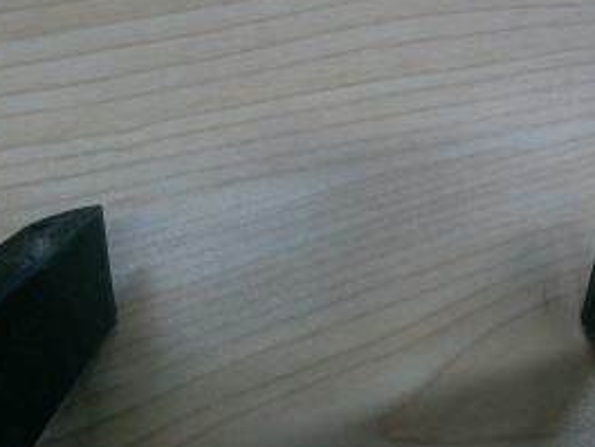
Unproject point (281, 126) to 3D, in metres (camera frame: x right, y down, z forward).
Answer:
(-0.004, -0.025, 0.124)

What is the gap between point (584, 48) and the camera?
12.9 centimetres

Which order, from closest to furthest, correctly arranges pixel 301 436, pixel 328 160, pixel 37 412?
pixel 37 412 < pixel 301 436 < pixel 328 160

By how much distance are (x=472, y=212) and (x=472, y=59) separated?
0.148 feet

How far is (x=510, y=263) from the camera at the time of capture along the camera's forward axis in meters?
0.11

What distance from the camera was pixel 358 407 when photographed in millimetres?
98

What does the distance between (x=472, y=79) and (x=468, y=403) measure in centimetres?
8.1

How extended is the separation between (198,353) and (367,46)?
0.09 meters

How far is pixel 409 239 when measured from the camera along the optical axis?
11.1 cm

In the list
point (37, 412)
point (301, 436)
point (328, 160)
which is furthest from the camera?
point (328, 160)

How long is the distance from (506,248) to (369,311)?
35 millimetres

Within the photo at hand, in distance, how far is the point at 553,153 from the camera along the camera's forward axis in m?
0.12

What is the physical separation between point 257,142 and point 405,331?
57mm

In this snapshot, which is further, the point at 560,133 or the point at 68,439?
the point at 560,133

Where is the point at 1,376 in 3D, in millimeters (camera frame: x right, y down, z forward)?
(-37, 19, 62)

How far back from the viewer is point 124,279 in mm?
109

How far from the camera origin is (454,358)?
101 millimetres

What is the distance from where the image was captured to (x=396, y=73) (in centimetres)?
13.0

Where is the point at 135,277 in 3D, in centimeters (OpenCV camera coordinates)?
(-3.6, 1.2, 10.9)

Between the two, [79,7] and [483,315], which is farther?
[79,7]

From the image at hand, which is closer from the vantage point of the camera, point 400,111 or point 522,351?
point 522,351

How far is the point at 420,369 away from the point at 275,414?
31mm

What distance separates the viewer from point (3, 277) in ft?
0.21
